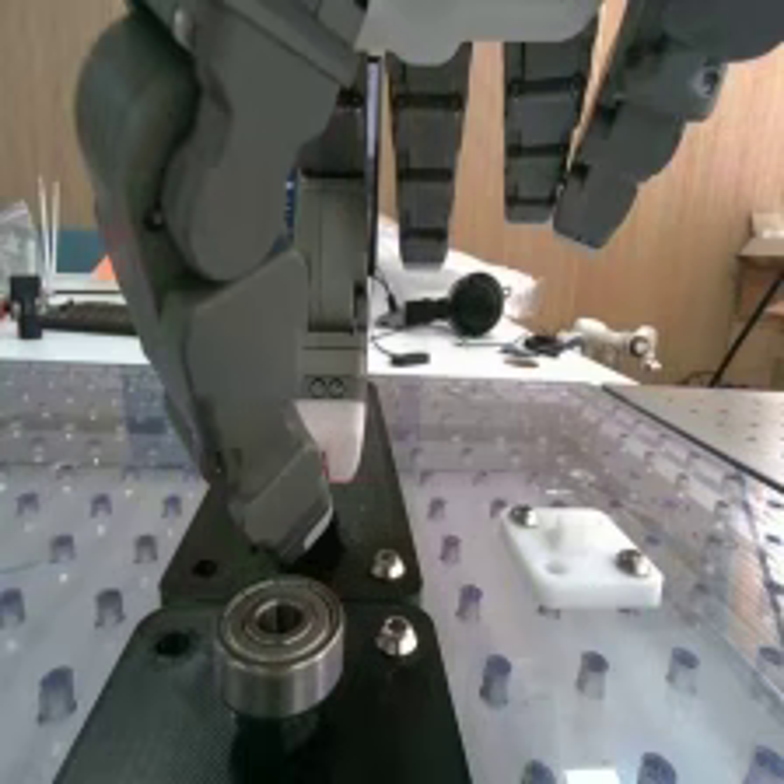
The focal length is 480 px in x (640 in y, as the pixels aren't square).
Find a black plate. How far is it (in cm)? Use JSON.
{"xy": [418, 691], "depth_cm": 9.8}
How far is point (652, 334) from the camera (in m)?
2.542
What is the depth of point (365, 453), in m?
0.205
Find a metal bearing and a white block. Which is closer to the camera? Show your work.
Metal bearing: pixel (281, 645), depth: about 8.1 cm
White block: pixel (582, 558), depth: about 14.6 cm
Compare the depths: 8.1 < 14.6
Answer: metal bearing
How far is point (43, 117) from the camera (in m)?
2.408
